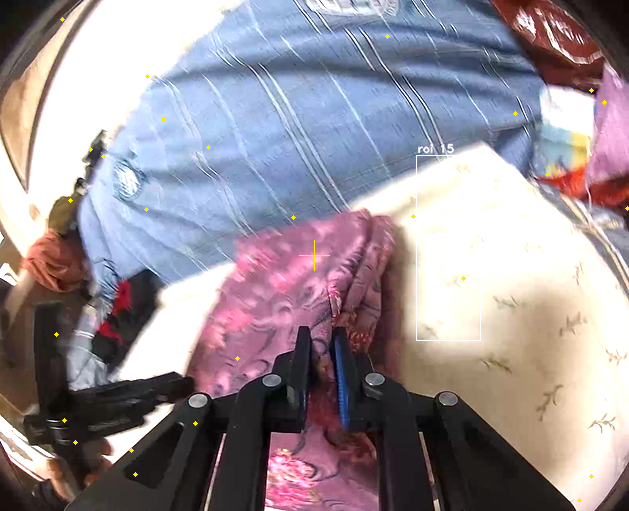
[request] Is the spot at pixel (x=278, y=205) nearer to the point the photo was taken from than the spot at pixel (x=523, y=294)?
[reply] Nope.
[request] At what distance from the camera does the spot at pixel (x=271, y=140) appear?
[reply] 11.1 inches.
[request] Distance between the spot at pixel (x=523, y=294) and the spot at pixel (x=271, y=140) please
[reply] 12.5 inches.
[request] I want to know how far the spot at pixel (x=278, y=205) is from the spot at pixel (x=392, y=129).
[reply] 7.2 inches.
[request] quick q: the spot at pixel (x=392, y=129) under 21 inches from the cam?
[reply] Yep.
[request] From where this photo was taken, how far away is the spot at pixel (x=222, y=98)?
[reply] 10.5 inches.
